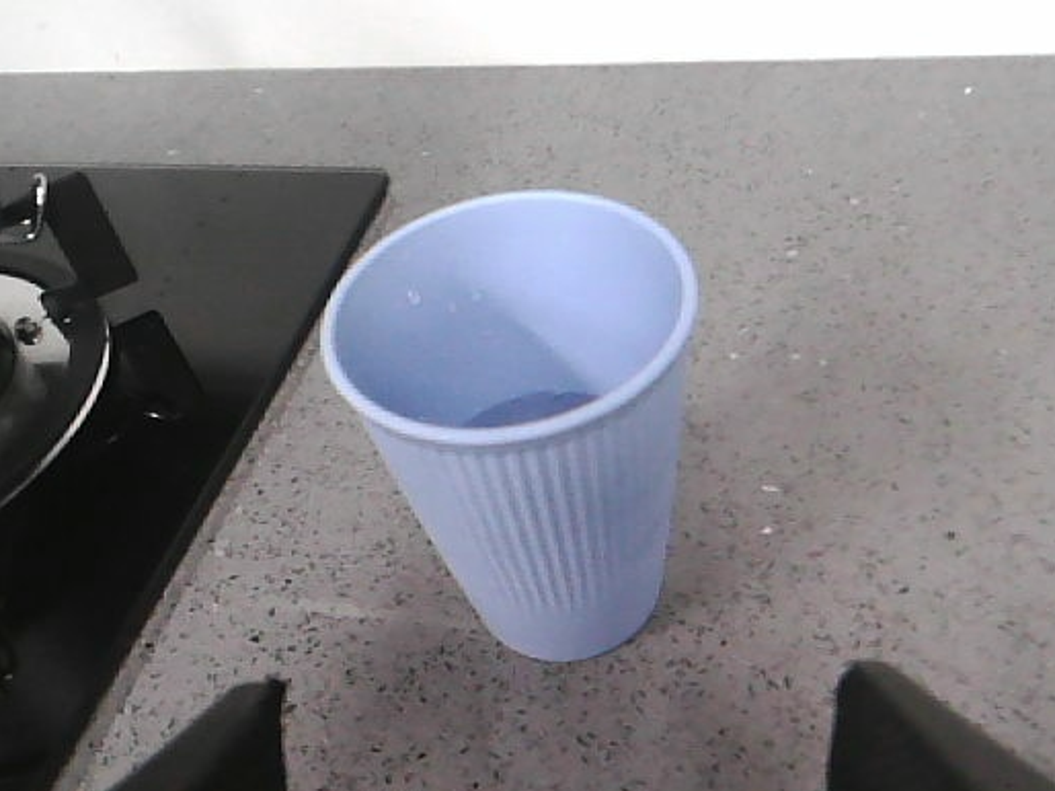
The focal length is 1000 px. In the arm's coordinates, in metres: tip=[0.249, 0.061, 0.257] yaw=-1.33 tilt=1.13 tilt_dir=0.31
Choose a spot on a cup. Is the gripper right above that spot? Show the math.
Cup: at (505, 337)
Spot straight below the gripper: below the picture
Error right in the picture ≈ -0.020 m
Error up in the picture ≈ 0.144 m
Picture right, in the arm's axes = (cos(yaw), sin(yaw)) = (cos(-1.33), sin(-1.33)) = (0.238, -0.971)
Picture up, in the arm's axes = (-sin(yaw), cos(yaw)) = (0.971, 0.238)
Move = error right * picture right + error up * picture up = -0.020 * (0.238, -0.971) + 0.144 * (0.971, 0.238) = (0.135, 0.054) m
New position = tip + move = (0.249, 0.061) + (0.135, 0.054) = (0.384, 0.115) m
Length of the move = sqrt(0.135^2 + 0.054^2) = 0.145 m
Lined up (within 0.02 m)? 0.145 >= 0.02, so no
